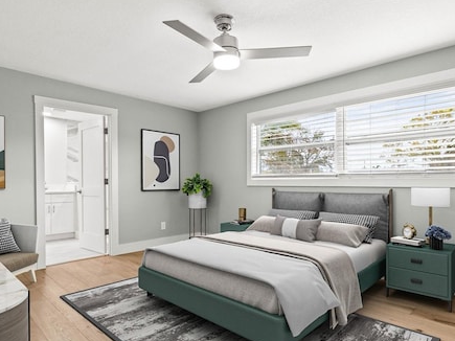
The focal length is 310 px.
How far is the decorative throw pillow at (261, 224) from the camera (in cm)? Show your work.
Edges: (246, 229), (271, 232)
Physical size: about 32.9 cm
Size in pixels = sqrt((271 - 246)^2 + (232 - 229)^2) = 25 px
Depth = focal length * physical size / size in pixels = 310 * 32.9 / 25 = 408.0 cm
